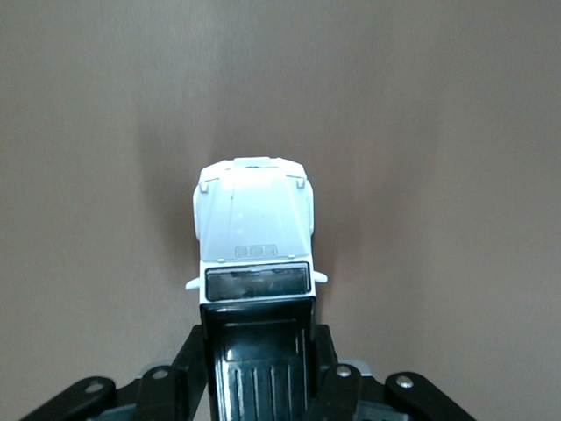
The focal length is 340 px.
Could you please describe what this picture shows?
A white and black toy vehicle is positioned between the black jaws of a gripper, above a plain greyish-brown surface.
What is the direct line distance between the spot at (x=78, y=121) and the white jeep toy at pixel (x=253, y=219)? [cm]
9.1
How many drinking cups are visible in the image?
There are none.
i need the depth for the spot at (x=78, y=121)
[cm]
14.8
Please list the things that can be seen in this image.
A white and black toy vehicle, black gripper jaws with metal screws, and a greyish-brown surface.
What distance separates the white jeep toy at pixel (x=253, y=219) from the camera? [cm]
13.2
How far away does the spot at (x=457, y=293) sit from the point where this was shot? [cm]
18.0
